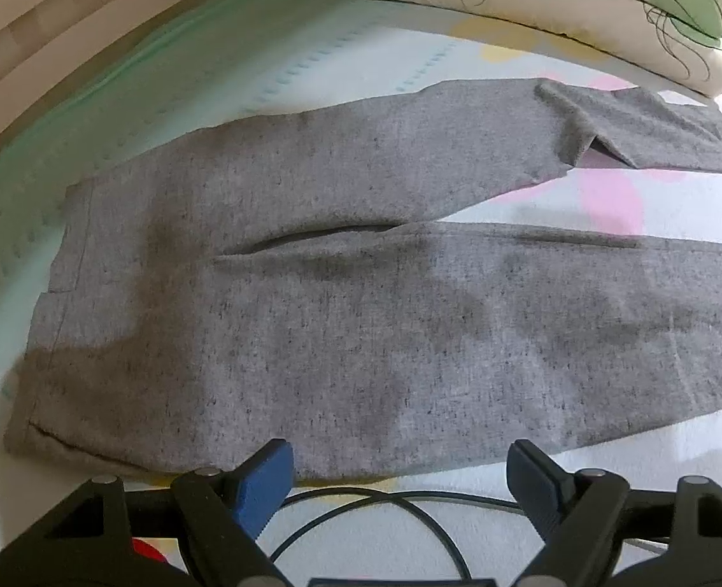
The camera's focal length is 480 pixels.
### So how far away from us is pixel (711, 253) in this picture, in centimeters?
Depth: 37.2 centimeters.

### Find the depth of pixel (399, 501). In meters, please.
It's about 0.282 meters away.

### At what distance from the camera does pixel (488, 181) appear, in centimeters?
Maybe 43.4 centimeters.

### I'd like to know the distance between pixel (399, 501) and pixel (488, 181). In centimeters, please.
~29.9 centimeters

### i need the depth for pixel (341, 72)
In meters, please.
Somewhere near 0.584 meters.

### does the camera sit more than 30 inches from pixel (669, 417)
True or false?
false

